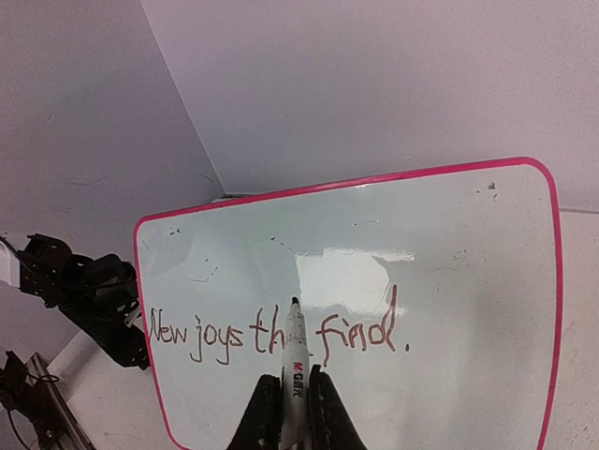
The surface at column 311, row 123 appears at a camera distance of 70.9 cm.
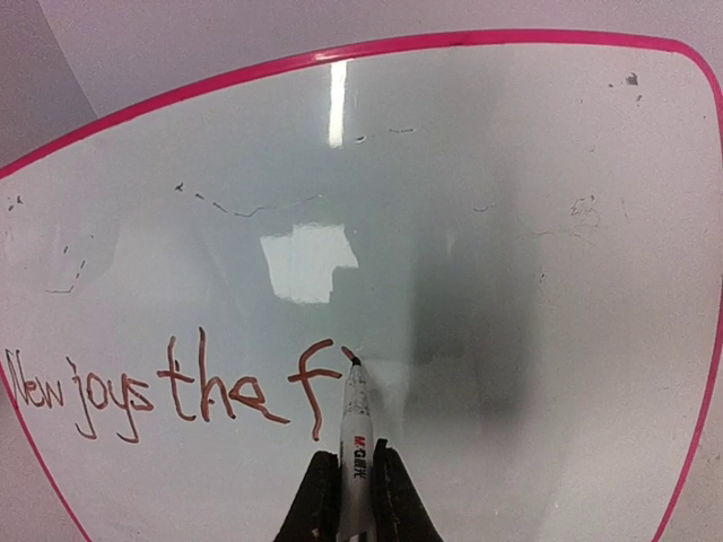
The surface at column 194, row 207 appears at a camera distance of 13.6 cm.
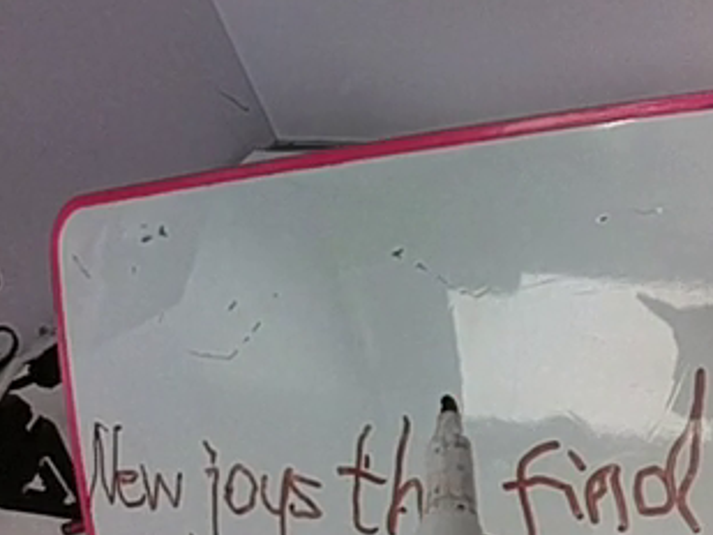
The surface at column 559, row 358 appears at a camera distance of 24.7 cm.
